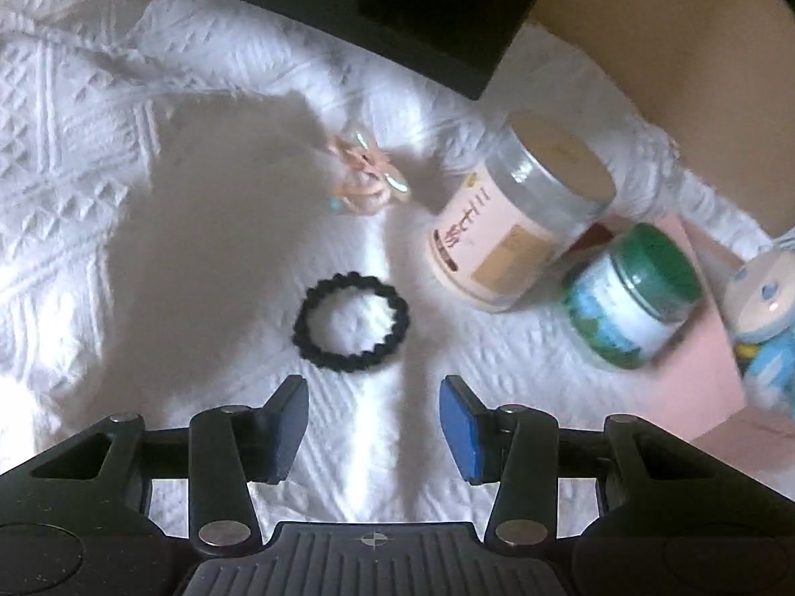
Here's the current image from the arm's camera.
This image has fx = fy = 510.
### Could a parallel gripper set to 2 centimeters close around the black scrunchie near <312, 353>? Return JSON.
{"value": false}

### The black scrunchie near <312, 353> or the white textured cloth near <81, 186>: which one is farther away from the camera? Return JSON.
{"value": "black scrunchie"}

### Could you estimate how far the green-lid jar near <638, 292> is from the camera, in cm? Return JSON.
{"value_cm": 27}

